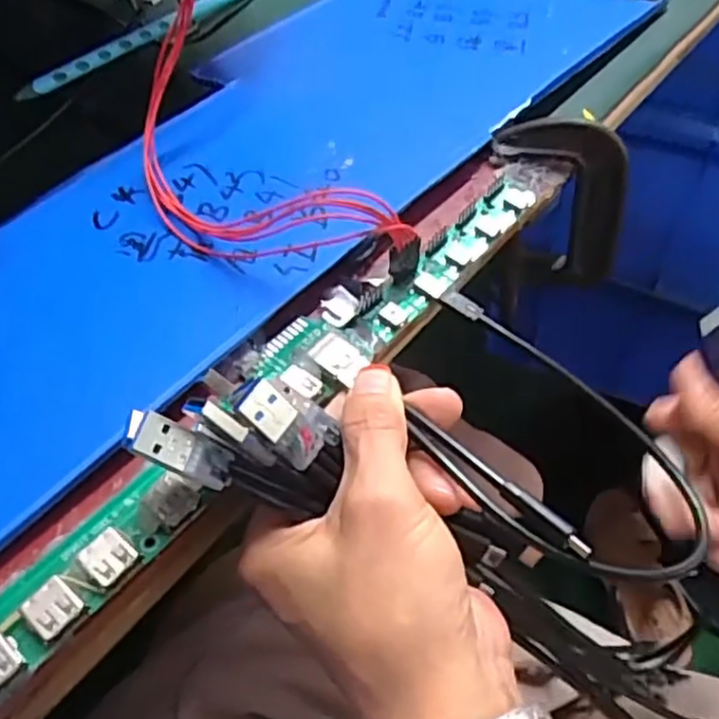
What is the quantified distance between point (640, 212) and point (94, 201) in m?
0.453

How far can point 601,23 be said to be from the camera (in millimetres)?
386

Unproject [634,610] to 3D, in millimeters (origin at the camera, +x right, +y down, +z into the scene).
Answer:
(335, 306, 883)

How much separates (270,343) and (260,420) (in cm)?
6.2

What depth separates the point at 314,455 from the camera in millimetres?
210

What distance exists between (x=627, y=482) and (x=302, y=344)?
828 mm

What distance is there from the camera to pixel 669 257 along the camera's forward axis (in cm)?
62.4

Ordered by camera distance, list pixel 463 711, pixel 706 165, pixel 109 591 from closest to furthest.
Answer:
pixel 463 711, pixel 109 591, pixel 706 165

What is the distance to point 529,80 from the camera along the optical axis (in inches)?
14.48

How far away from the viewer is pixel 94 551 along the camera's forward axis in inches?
8.26

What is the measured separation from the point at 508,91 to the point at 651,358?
17.56 inches

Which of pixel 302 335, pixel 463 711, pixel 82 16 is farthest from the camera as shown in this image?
pixel 82 16

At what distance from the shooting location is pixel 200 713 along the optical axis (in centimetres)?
30.6

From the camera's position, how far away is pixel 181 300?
0.268 m

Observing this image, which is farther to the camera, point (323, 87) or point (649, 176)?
point (649, 176)

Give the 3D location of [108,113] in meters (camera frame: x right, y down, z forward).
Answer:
(-0.129, -0.127, 0.373)

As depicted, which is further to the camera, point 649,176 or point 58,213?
point 649,176

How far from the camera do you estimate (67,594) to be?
0.667 ft

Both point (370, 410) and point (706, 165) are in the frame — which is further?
point (706, 165)

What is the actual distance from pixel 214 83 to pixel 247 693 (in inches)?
11.37

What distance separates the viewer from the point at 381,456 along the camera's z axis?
20.8 cm

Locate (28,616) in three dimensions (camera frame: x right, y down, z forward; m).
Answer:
(-0.091, 0.071, 0.199)

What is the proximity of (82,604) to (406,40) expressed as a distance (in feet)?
1.017
